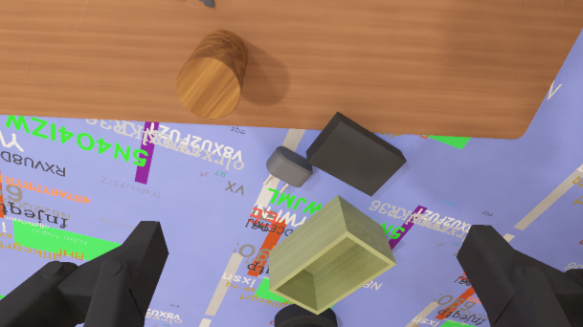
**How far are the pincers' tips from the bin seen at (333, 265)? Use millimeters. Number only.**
306

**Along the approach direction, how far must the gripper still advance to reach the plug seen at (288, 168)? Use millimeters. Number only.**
168

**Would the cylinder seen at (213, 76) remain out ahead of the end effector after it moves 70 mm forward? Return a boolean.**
true

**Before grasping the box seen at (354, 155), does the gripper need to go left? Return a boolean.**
false

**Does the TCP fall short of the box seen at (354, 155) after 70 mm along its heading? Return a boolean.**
true

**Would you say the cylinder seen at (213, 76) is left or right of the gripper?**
left

